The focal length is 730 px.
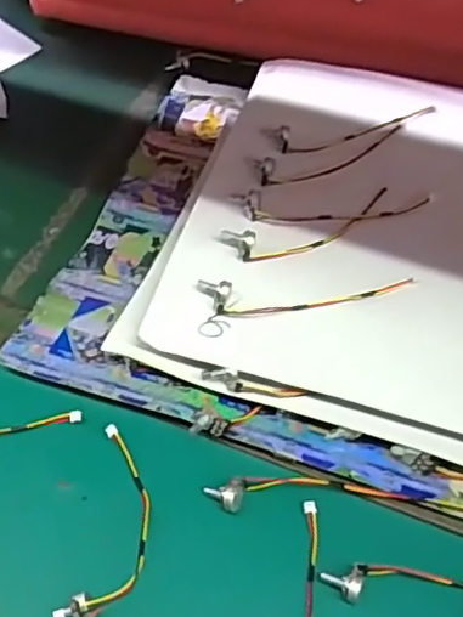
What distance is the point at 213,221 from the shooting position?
1.876ft

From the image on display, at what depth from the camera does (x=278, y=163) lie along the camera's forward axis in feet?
2.014

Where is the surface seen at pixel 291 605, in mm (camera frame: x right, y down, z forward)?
(35, 179, 436)

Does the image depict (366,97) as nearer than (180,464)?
No

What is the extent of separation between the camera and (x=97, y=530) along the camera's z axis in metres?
0.454

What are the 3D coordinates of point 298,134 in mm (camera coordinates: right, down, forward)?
(56, -150, 640)

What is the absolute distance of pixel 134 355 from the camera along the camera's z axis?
0.517 meters

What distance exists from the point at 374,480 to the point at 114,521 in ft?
0.565

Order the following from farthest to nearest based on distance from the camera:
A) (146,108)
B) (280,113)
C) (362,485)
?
(146,108), (280,113), (362,485)

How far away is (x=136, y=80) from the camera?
0.760 metres

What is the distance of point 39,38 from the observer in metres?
0.805

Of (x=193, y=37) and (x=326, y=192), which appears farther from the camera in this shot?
(x=193, y=37)

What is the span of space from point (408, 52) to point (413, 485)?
1.411 ft

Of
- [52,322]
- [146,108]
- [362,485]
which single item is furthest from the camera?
[146,108]

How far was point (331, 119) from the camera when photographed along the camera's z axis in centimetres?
66.2

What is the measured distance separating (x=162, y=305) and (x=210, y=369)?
62 millimetres

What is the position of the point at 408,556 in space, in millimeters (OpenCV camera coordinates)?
(110, 156, 461)

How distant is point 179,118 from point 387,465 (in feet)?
1.359

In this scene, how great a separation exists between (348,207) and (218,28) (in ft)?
0.881

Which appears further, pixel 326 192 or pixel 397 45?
pixel 397 45

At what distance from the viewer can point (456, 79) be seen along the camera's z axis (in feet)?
2.370

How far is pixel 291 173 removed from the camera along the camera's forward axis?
2.008ft

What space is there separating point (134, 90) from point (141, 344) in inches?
13.77
